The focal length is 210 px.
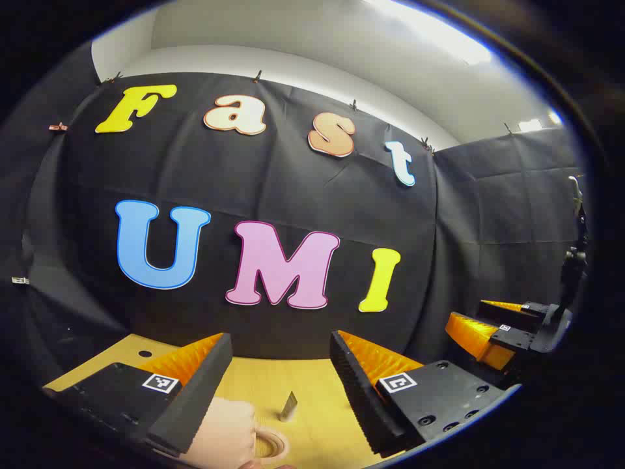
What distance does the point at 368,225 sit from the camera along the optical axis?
731mm

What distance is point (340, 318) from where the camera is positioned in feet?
2.258

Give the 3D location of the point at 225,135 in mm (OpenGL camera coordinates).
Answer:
(-291, 402, -609)

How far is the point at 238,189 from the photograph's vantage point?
620 mm

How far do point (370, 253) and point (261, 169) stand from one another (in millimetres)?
497

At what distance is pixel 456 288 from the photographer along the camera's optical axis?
0.736 meters

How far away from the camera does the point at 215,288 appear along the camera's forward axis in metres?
0.600

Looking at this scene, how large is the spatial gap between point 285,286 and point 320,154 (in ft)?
1.778

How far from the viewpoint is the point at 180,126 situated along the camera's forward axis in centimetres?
54.0

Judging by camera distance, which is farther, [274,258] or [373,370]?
[274,258]

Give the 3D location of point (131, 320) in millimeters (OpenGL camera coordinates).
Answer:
(-686, -386, -513)

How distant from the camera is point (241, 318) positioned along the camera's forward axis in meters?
0.616

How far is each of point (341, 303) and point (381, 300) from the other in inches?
6.60

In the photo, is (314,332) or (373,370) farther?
(314,332)

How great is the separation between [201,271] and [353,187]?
0.619 m

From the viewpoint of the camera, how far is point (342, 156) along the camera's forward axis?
0.728 m

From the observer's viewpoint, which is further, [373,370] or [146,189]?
[146,189]
